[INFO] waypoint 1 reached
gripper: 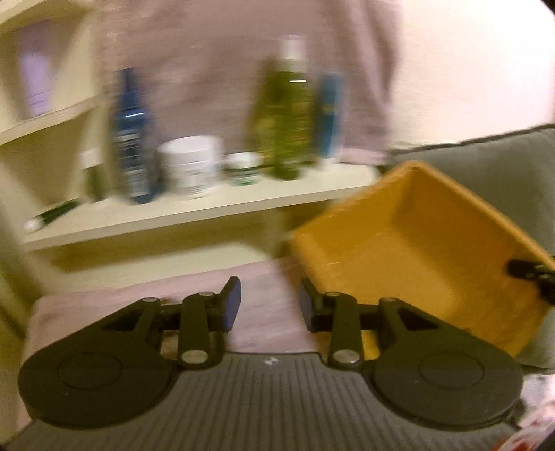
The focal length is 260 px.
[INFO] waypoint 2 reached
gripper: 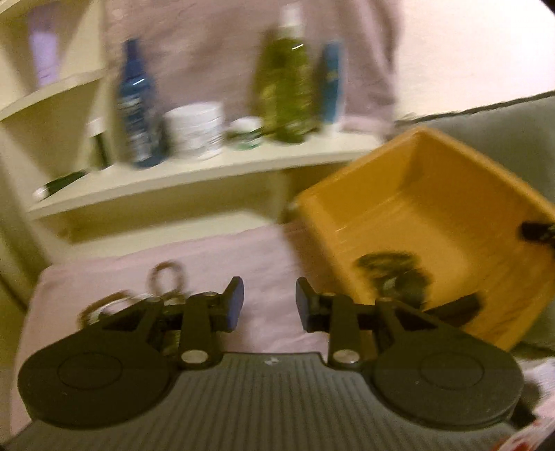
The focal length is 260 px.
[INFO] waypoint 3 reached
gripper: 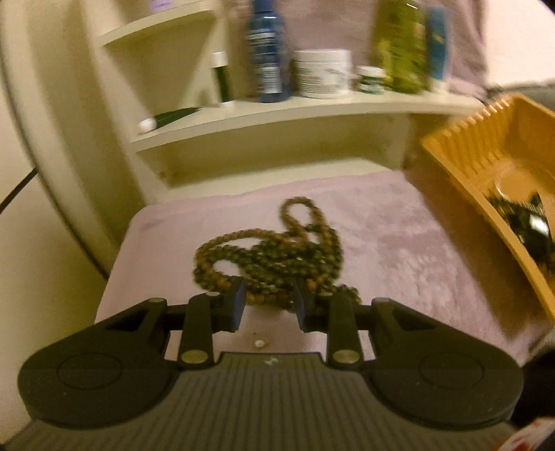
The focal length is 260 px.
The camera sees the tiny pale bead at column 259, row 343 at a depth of 16.6 cm.
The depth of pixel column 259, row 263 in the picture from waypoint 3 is 21.9 cm.
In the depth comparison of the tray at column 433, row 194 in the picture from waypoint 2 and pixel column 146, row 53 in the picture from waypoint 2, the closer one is pixel column 146, row 53 in the picture from waypoint 2.
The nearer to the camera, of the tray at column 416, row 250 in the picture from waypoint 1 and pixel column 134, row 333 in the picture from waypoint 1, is pixel column 134, row 333 in the picture from waypoint 1.
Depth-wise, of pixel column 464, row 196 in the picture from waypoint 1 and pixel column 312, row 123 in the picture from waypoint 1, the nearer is pixel column 464, row 196 in the picture from waypoint 1.
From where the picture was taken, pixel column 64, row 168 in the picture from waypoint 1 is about 26.5 cm away.
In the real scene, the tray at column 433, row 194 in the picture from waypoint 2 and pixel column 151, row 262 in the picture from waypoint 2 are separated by 37.6 cm, point to point.
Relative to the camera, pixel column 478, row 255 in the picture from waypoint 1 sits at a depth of 23.5 cm.
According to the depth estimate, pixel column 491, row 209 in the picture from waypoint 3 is 17.3 cm from the camera.
